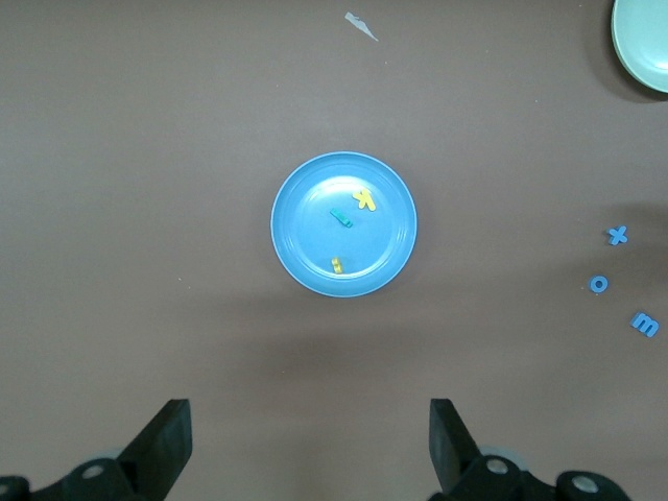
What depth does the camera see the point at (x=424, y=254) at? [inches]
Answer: 22.7in.
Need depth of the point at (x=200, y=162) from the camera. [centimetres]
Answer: 55.7cm.
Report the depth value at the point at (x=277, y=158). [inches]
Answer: 22.0in.
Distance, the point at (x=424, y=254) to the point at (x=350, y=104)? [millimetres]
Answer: 231mm.
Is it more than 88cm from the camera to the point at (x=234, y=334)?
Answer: No.
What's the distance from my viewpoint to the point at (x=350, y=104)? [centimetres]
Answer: 55.0cm.
